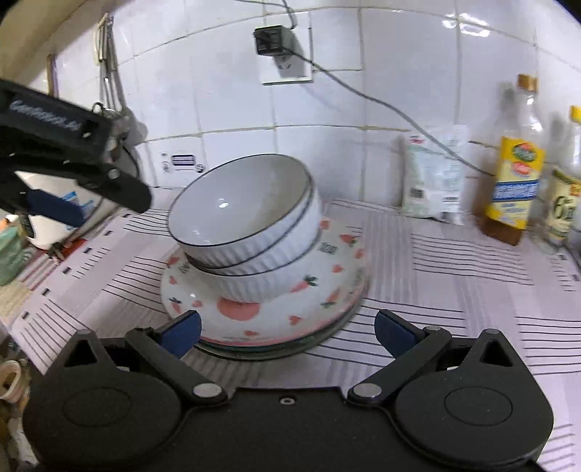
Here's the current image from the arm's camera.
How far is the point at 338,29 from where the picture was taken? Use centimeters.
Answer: 29.1 cm.
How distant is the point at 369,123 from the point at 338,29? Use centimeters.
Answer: 16.0 cm.
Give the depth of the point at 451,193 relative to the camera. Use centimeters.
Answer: 33.4 cm.
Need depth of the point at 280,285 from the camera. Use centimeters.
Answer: 20.5 cm.
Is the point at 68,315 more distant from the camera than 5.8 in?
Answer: Yep.
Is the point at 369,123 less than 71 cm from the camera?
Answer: Yep.
